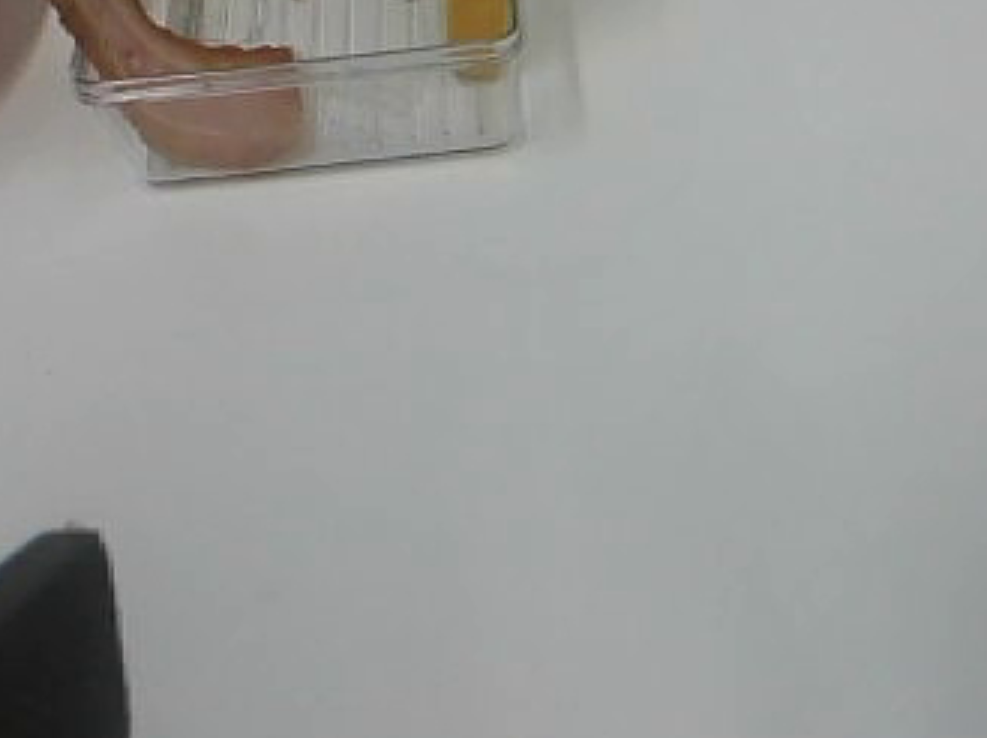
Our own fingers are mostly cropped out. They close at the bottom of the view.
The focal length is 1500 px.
### How far does the bacon strip at (226, 130) sit to either side of the jaws?
(A) right: 0.097 m
(B) left: 0.097 m
(B)

### Tell me whether the jaws would still fall short of the bacon strip at (226, 130) once pushed 0.2 m along their axis.
(A) No
(B) Yes
(B)

